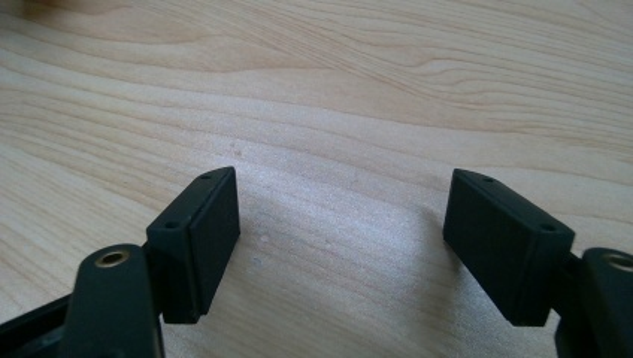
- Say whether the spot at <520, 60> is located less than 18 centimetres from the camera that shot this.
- yes
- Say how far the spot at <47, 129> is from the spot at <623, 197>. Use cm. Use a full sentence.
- The straight-line distance between the spot at <47, 129> and the spot at <623, 197> is 21.0 centimetres.
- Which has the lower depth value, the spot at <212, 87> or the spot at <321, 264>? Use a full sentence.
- The nearer to the camera, of the spot at <212, 87> and the spot at <321, 264>, is the spot at <321, 264>.
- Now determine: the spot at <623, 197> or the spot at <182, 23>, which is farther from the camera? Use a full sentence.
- Depth comparison of the spot at <623, 197> and the spot at <182, 23>: the farther is the spot at <182, 23>.
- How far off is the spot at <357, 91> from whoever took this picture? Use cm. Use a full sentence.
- In this image, the depth of the spot at <357, 91> is roughly 13.2 centimetres.
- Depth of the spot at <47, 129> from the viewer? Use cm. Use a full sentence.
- In camera coordinates, the spot at <47, 129> has a depth of 12.3 centimetres.
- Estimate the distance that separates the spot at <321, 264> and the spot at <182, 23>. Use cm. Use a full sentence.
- The spot at <321, 264> and the spot at <182, 23> are 13.0 centimetres apart.
